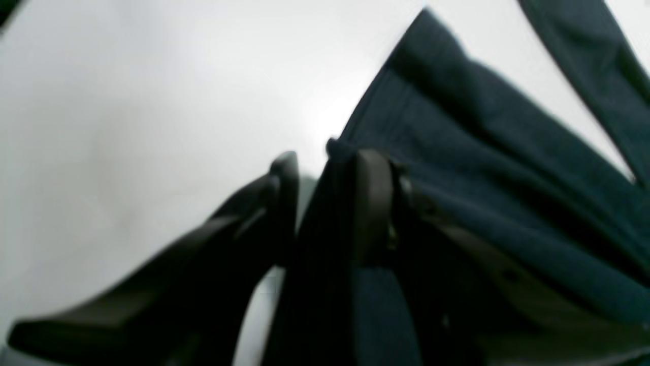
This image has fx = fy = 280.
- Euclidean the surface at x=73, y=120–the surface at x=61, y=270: 7.3 cm.
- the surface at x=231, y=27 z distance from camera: 16.1 cm.
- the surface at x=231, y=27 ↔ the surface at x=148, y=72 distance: 5.3 cm.
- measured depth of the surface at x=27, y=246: 12.3 cm.
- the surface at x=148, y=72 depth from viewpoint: 14.7 cm.
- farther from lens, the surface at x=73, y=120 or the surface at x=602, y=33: The surface at x=602, y=33.
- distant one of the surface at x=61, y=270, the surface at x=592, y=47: The surface at x=592, y=47.
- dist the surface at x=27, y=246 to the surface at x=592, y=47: 38.3 cm.
